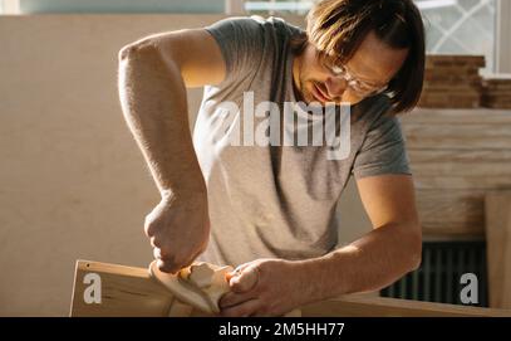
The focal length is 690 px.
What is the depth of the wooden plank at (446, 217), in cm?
278.5
